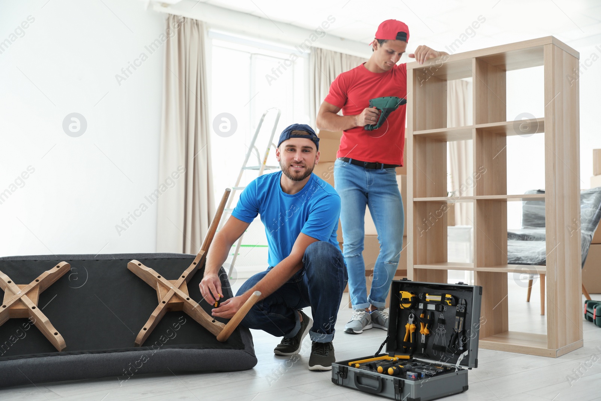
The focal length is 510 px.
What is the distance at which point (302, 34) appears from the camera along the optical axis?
5.68 metres

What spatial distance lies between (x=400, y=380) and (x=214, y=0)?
4401 mm

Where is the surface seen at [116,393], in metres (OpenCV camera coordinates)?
(-0.54, 0.57, 1.49)

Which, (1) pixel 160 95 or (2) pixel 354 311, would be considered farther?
(1) pixel 160 95

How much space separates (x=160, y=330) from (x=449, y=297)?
3.39 feet

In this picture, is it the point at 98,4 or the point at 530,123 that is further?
the point at 98,4

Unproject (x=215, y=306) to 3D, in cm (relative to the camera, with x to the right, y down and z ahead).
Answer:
(-31, 38, 184)

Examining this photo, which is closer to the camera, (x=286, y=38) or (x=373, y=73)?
(x=373, y=73)

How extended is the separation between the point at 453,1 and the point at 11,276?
4520mm

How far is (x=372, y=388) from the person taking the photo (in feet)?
4.92

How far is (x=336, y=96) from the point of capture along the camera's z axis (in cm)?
261

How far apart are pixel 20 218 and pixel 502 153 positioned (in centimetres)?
371

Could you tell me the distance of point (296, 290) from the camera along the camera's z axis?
1914 millimetres

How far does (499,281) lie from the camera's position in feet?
7.70

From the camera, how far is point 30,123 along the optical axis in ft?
13.8

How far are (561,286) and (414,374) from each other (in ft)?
3.10

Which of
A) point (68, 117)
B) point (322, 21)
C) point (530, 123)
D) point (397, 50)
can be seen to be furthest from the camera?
point (322, 21)

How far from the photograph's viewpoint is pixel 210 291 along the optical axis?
1.79 m

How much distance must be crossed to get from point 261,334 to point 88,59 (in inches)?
129

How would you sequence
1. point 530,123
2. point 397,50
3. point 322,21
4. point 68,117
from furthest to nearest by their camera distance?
point 322,21 > point 68,117 > point 397,50 > point 530,123

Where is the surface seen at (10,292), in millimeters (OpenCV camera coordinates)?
(-1007, 320, 1765)

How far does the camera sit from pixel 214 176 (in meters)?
5.49

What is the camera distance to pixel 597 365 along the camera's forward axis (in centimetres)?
182
